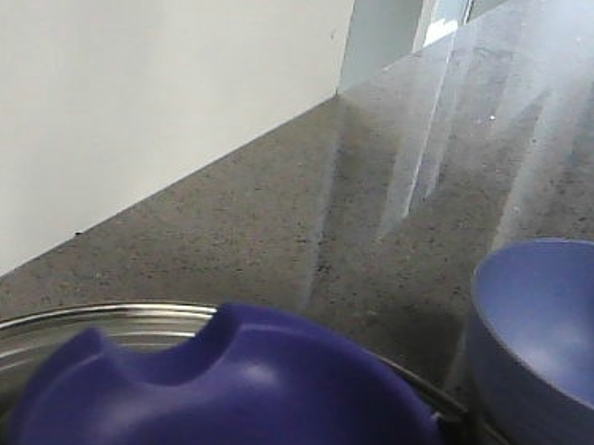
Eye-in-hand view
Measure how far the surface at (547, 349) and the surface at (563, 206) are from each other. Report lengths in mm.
231
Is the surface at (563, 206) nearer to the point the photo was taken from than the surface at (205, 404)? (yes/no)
No
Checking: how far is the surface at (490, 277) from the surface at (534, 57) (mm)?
597
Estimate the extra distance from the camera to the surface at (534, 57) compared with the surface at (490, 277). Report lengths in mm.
528
